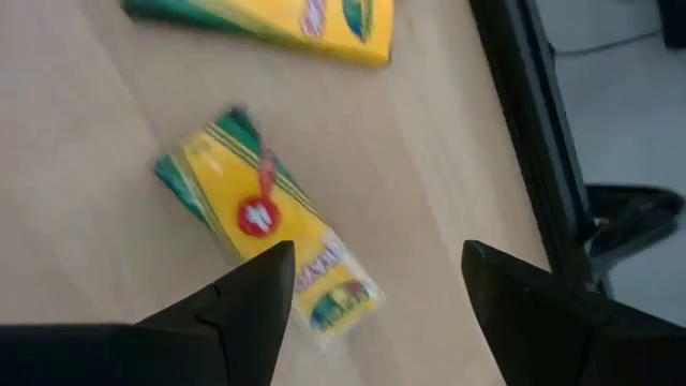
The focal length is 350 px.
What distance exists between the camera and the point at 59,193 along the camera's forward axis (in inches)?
4.58

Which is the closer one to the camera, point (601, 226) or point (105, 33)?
point (105, 33)

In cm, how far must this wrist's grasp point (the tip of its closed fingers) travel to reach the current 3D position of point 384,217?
5.6

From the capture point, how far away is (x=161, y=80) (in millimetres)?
126

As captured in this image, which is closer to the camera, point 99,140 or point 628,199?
point 99,140

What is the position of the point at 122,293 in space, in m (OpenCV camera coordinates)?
(-0.081, 0.036, 0.125)

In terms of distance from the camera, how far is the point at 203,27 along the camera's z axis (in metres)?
0.124

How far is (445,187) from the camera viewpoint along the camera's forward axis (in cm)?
17.6

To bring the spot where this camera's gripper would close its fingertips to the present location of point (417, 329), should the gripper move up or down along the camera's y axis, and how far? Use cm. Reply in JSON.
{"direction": "down", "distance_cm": 4.9}

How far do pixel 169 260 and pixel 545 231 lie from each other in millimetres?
195

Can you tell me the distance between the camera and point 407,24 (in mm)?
163

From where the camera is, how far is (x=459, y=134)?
0.177 meters

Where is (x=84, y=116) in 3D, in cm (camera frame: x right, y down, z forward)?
(-9.0, -2.7, 11.8)

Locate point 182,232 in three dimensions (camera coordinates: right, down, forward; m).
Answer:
(-0.062, 0.014, 0.131)

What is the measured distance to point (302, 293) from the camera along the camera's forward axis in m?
0.130

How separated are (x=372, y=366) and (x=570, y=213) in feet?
0.440

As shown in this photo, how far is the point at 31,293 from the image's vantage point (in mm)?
115

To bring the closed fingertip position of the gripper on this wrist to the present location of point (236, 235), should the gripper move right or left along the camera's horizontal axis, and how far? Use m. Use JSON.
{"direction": "left", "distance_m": 0.048}

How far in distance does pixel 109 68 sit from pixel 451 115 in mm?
147

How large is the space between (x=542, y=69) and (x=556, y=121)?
2.9cm

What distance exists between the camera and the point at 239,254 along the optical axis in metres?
0.122

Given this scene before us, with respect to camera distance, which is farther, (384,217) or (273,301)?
(384,217)

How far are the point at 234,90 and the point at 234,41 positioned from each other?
0.75 inches

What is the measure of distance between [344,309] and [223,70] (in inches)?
4.13

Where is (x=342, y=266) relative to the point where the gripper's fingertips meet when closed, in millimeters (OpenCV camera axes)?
(-12, 9, 26)

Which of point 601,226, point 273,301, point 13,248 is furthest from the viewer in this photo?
point 601,226

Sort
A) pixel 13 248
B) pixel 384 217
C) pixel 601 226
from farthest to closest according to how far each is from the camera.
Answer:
pixel 601 226 > pixel 384 217 > pixel 13 248
